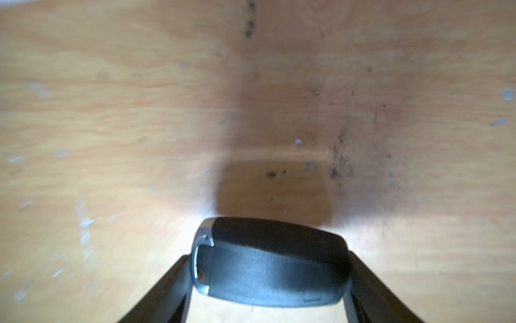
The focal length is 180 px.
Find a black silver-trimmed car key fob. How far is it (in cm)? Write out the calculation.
Position in the image: (262, 263)
Edges: (192, 255), (350, 271)
Size in pixels = sqrt((350 - 192)^2 + (271 - 255)^2) = 159 px
Real size: about 7.0 cm
Depth = focal length * real size / size in pixels = 180 * 7.0 / 159 = 7.9 cm
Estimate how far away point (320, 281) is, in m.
0.078
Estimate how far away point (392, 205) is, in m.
0.101
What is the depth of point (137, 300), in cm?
14.4
